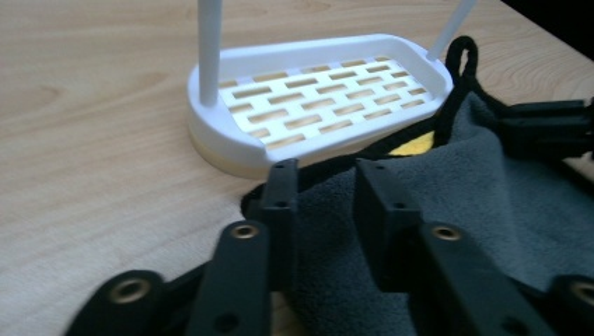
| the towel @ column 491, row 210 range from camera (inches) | 5.9 |
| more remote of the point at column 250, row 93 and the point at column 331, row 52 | point at column 331, row 52 |
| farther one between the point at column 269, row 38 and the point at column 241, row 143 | point at column 269, row 38 |
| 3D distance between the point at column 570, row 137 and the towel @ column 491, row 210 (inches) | 2.7 |
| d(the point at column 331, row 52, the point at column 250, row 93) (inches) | 2.5 |
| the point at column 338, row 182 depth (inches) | 4.7 |
